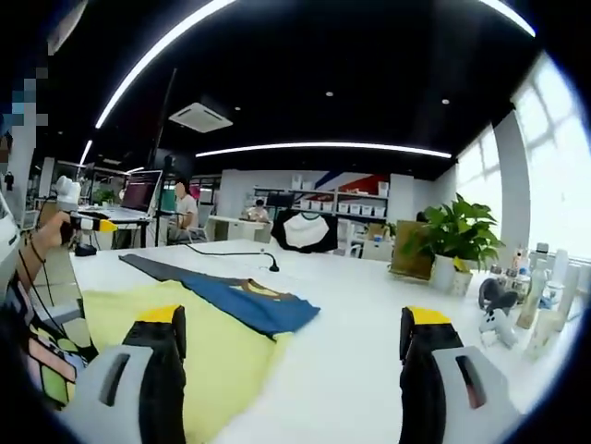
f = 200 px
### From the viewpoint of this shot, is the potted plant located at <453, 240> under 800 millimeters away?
Yes

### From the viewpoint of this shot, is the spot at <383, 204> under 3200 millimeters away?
No

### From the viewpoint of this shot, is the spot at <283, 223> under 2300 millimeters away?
Yes

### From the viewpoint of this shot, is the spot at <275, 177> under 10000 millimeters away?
Yes

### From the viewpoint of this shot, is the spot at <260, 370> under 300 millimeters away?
Yes

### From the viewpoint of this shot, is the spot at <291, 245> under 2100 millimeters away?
Yes

